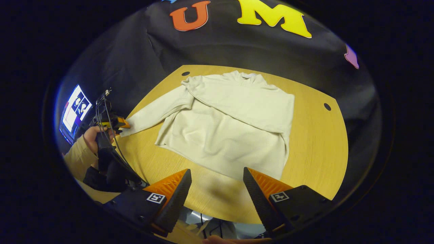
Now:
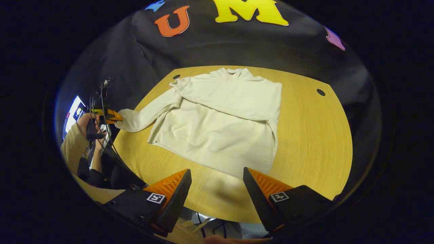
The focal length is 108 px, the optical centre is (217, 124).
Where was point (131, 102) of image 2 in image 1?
[134, 95]
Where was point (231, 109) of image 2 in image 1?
[246, 117]
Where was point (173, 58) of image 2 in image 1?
[183, 53]
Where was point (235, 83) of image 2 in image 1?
[250, 89]
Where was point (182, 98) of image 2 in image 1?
[194, 99]
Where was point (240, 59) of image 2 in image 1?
[255, 64]
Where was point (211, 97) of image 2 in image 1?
[226, 102]
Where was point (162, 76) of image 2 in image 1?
[169, 71]
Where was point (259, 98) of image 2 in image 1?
[274, 109]
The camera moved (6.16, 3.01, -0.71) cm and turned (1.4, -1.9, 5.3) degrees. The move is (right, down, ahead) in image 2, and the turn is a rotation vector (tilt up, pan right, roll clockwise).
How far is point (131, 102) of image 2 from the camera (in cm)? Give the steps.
Same point in image 1: (134, 95)
Lens distortion: too large to triangulate
Estimated depth ≈ 79.3 cm
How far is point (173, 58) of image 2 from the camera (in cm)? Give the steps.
Same point in image 1: (183, 53)
Lens distortion: too large to triangulate
Estimated depth ≈ 61.4 cm
